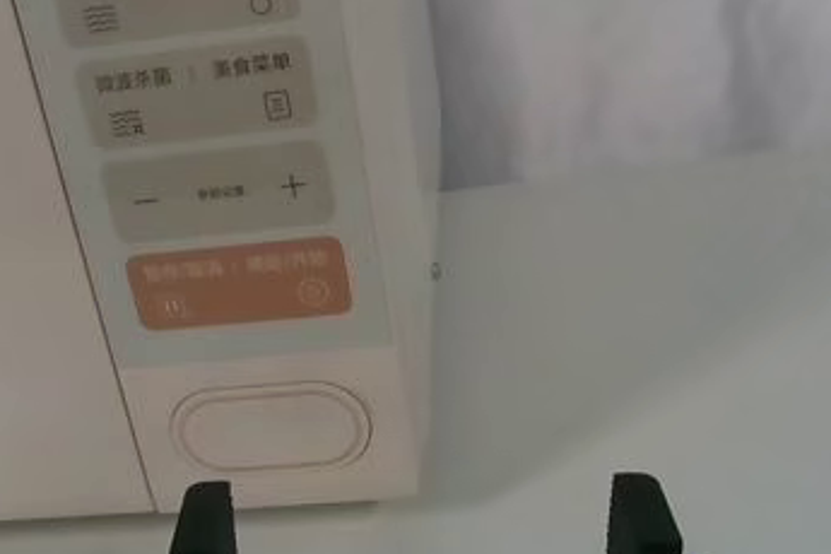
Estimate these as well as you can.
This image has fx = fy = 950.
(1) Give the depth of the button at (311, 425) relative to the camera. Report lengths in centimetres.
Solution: The button at (311, 425) is at a depth of 26.5 centimetres.
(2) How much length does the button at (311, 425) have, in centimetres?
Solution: Judging from the image, the button at (311, 425) is about 5.6 centimetres long.
